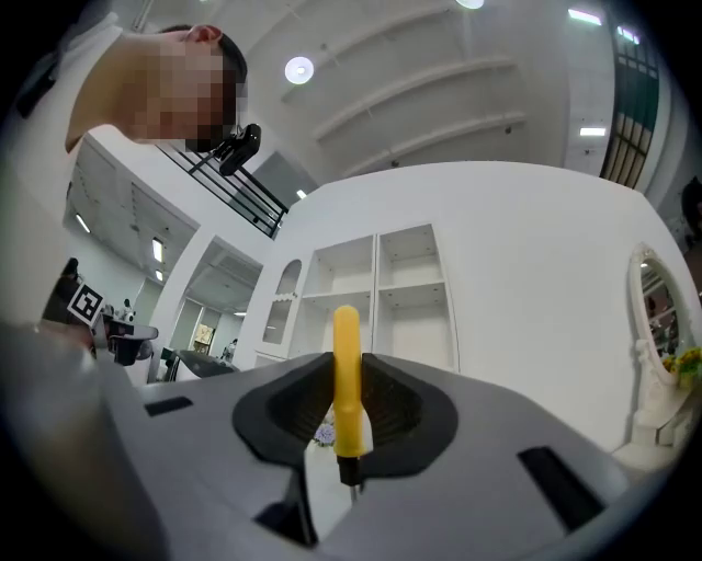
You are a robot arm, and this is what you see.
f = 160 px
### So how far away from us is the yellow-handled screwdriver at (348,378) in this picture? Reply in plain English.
10.0 cm from the camera.

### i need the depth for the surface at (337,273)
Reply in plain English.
Somewhere near 113.0 cm.

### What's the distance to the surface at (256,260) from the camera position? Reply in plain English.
Roughly 207.1 cm from the viewpoint.

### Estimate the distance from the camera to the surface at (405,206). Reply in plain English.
Roughly 115.3 cm.

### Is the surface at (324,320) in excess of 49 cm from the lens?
yes

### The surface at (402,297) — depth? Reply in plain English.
It's about 68.9 cm away.

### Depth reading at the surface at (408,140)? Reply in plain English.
I'd estimate 347.9 cm.

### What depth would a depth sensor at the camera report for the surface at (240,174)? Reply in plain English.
Looks like 217.6 cm.

